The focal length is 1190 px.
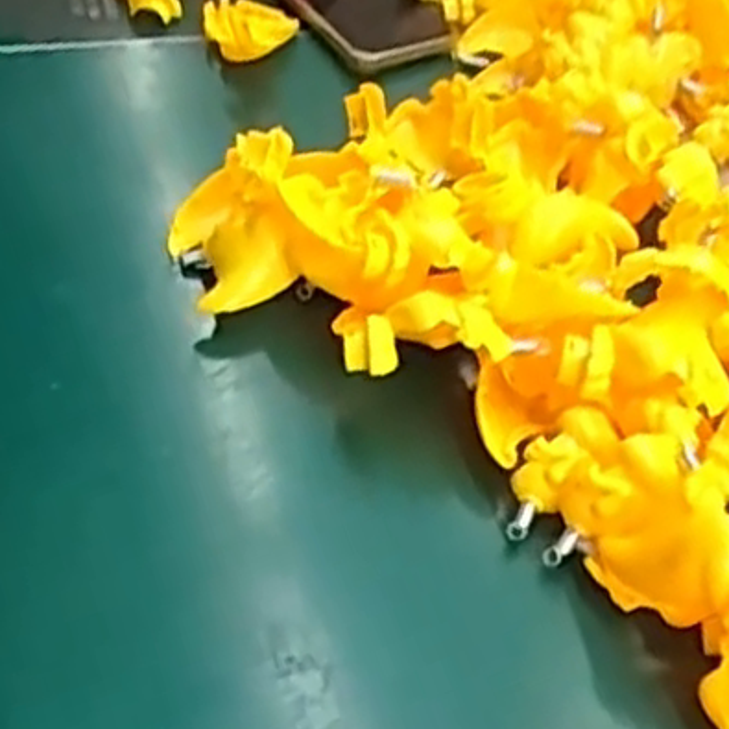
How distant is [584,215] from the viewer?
557 millimetres

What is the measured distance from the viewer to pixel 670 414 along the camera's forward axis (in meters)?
0.478

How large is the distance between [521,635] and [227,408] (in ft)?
0.513

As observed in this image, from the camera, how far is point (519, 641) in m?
0.469

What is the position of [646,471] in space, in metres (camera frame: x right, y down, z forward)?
(0.107, 0.041, 0.461)

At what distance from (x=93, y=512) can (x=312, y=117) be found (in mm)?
334

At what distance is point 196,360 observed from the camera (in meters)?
0.531

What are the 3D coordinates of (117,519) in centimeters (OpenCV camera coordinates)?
(-9.8, 6.1, 46.2)

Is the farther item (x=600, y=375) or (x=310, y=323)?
(x=310, y=323)

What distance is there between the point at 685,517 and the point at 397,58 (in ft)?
1.236

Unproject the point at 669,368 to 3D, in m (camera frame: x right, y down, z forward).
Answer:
(0.117, 0.002, 0.469)

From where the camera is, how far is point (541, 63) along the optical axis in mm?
671

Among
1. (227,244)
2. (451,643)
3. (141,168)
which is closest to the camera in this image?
(451,643)

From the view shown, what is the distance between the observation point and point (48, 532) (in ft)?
1.482

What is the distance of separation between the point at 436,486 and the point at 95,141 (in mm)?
285

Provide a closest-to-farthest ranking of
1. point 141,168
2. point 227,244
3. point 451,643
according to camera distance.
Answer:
point 451,643 < point 227,244 < point 141,168

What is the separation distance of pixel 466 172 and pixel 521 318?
127 mm

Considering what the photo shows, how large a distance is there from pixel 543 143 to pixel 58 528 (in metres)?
0.319

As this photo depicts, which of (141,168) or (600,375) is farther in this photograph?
(141,168)

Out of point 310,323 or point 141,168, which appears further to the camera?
point 141,168

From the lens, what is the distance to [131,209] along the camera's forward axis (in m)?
0.617

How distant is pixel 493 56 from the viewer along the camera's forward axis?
2.359ft

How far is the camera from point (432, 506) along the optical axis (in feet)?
1.671
